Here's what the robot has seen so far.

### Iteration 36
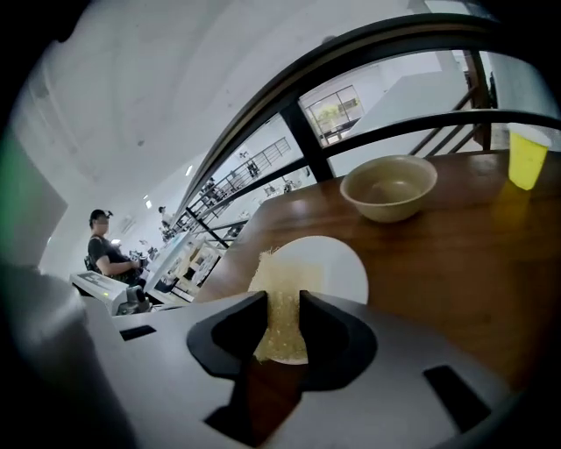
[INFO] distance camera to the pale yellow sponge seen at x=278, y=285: 10.4 cm
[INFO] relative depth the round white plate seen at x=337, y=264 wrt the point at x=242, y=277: -9.0 cm
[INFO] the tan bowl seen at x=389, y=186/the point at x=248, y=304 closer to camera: The point at x=248, y=304
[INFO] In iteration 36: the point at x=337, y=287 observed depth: 12.4 cm

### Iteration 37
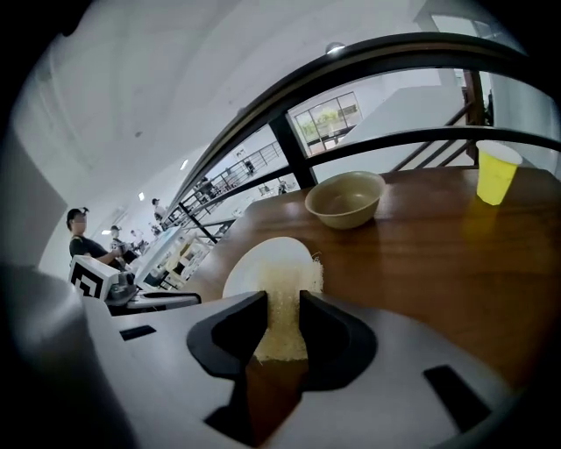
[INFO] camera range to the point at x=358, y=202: 20.4 cm
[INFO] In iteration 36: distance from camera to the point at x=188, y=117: 257.4 cm
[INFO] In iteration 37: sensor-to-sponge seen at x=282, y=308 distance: 10.4 cm
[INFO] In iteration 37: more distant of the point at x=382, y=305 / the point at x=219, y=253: The point at x=219, y=253
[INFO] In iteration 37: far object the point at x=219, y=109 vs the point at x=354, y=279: The point at x=219, y=109
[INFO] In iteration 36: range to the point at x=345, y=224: 18.3 cm
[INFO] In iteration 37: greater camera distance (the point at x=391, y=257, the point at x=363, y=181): The point at x=363, y=181
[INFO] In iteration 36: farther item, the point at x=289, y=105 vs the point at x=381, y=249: The point at x=289, y=105
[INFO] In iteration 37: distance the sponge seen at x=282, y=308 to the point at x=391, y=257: 13.1 cm
